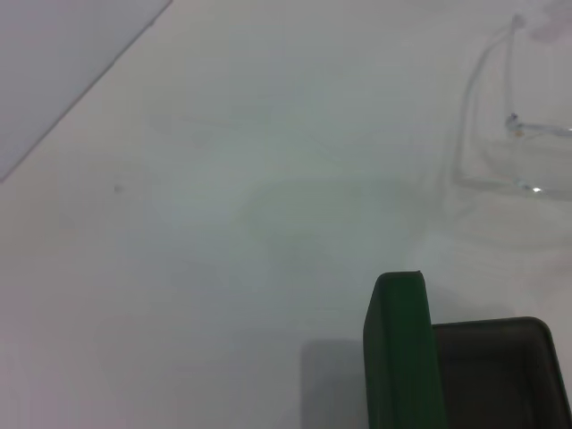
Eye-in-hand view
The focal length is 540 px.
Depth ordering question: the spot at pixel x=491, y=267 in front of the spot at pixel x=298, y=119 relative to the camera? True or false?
true

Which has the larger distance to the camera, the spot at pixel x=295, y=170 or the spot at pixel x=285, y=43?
spot at pixel x=285, y=43

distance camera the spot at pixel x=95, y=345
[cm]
29.1

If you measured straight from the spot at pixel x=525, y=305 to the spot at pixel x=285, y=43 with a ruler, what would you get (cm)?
24.1

